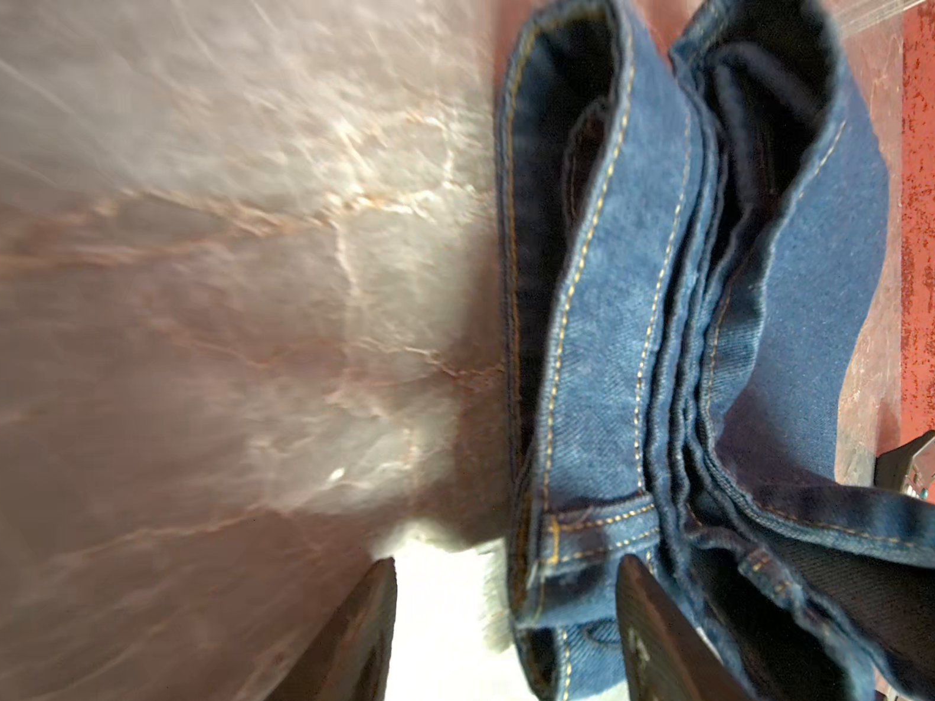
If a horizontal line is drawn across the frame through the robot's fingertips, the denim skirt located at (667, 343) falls above it.
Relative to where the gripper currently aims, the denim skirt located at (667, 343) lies 4.9cm to the right and 3.6cm up.
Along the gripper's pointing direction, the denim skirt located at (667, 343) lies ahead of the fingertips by 4.5cm.
